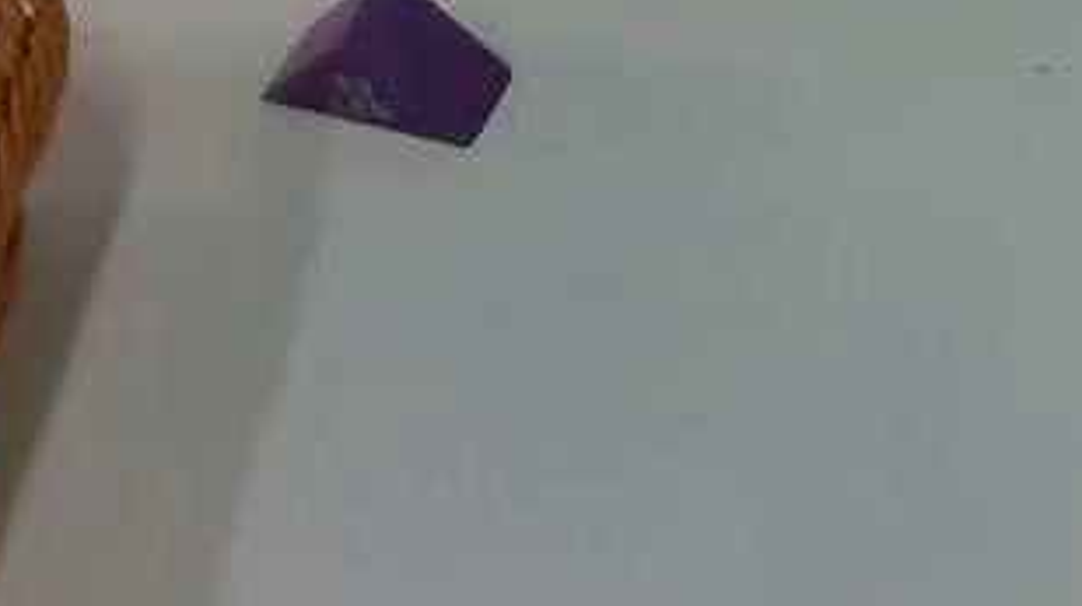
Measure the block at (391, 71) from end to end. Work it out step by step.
Physical span: about 5.0 cm
Edges: (312, 22), (481, 128)
Span in the image = sqrt((481 - 312)^2 + (128 - 22)^2) = 199 px
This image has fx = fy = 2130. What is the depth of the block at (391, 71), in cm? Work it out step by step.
Distance from the camera = focal length * physical span / span in the image = 2130 * 5.0 / 199 = 53.5 cm
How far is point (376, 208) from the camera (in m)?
0.52
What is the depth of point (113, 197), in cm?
52.4
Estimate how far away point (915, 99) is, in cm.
53.9
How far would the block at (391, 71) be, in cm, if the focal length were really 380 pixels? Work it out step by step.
Distance from the camera = focal length * physical span / span in the image = 380 * 5.0 / 199 = 9.5 cm
